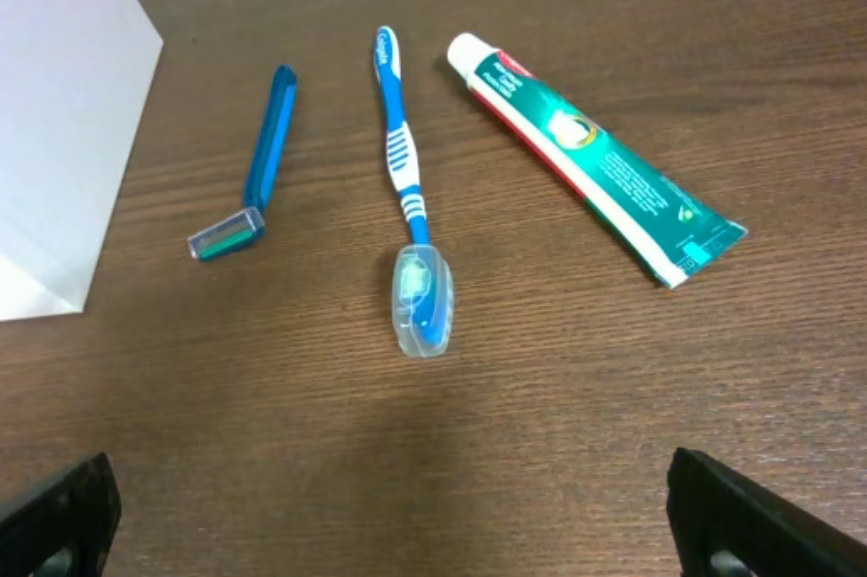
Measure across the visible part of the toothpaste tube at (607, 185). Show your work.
Actual span: about 12.5 cm
Opposite edges: (465, 81), (711, 261)
Span in the image = sqrt((711 - 465)^2 + (261 - 81)^2) = 305 px
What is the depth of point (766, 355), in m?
0.174
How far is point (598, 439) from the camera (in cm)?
17.2
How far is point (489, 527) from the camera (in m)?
0.166
